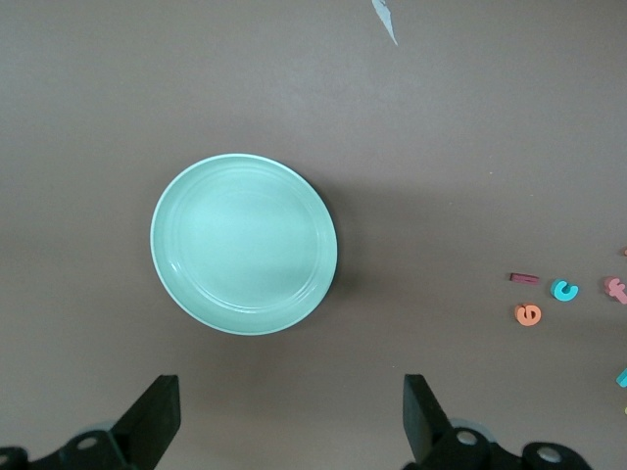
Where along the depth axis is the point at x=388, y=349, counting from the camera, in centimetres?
44.1 centimetres or so.
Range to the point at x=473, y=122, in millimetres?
Roughly 374 millimetres.
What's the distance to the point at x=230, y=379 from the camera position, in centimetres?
I'd estimate 46.2 centimetres.
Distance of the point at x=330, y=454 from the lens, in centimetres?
The depth is 48.4 centimetres.
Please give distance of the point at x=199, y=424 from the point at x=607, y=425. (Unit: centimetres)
About 49.9 centimetres, straight-line.
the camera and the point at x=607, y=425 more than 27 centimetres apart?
yes
